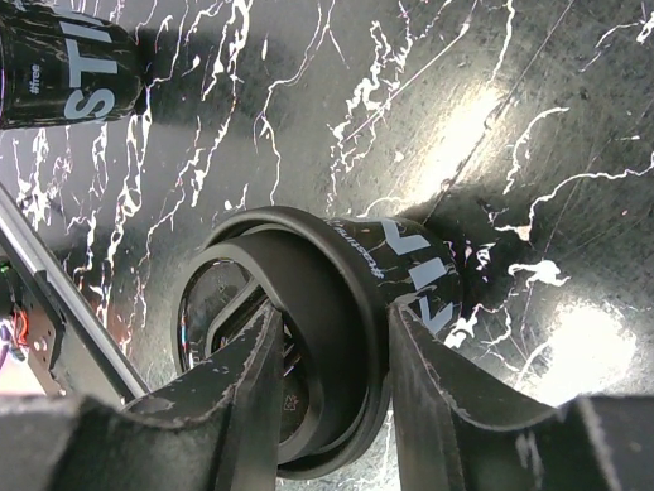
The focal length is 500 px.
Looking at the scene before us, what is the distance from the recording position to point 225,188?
311 mm

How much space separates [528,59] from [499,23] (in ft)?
0.064

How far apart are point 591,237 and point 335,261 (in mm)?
107

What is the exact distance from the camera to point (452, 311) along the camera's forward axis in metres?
0.208

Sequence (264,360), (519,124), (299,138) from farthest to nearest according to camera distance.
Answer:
(299,138) > (519,124) > (264,360)

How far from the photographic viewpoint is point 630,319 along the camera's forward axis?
0.181 metres

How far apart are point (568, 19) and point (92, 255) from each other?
400mm

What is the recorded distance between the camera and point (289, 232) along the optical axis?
15.6 centimetres

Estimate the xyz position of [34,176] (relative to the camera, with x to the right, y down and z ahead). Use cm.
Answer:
(-27.9, -6.6, 47.9)

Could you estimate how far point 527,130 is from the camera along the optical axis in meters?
0.193

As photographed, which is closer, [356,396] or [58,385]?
[356,396]

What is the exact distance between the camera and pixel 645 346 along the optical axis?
180 mm

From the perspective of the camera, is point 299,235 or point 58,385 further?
point 58,385

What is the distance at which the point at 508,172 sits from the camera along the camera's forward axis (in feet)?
0.660

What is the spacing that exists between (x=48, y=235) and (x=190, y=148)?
245 mm

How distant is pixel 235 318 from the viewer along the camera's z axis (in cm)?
15.7

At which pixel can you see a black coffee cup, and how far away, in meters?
[405,270], 0.173 meters

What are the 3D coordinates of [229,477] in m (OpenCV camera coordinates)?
(-0.013, 0.031, 0.065)
